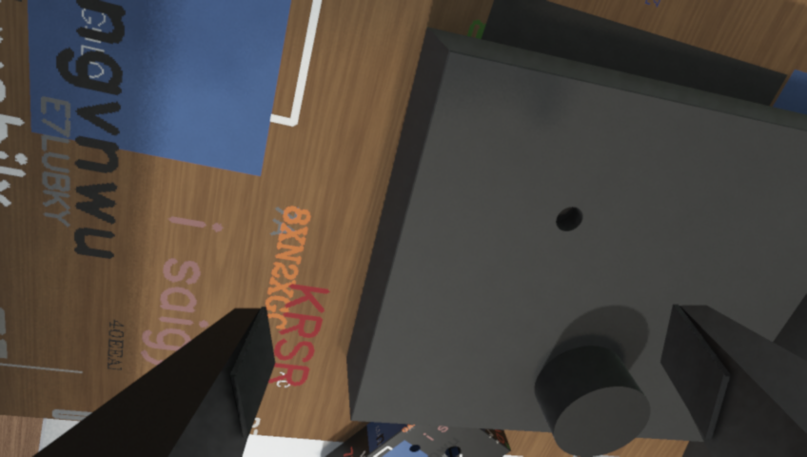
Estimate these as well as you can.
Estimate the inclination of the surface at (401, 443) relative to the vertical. 90°
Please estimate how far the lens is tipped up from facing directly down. 31°
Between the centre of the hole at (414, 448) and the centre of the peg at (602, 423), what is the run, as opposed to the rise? 101 mm
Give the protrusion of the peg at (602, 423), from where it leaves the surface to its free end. 26 mm
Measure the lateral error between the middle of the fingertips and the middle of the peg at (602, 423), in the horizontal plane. 136 mm
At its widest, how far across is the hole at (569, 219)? 11 mm
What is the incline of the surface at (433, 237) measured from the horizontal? 0°
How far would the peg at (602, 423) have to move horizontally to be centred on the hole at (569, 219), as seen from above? 94 mm
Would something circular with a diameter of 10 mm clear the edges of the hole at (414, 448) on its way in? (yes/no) No
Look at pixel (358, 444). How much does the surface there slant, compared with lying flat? 90°
